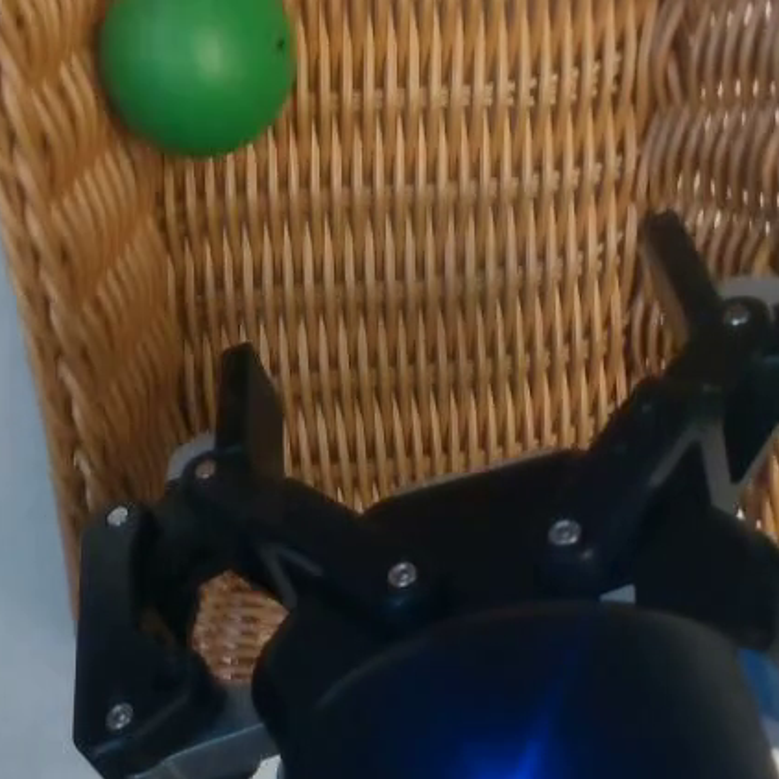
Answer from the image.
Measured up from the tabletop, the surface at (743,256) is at 0.04 m.
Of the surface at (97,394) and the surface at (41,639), the surface at (41,639) is lower.
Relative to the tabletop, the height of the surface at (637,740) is 0.22 m.
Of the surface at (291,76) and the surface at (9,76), the surface at (291,76) is lower.
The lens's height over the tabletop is 0.30 m.
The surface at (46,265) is 0.06 m above the tabletop.
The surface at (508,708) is 0.22 m above the tabletop.
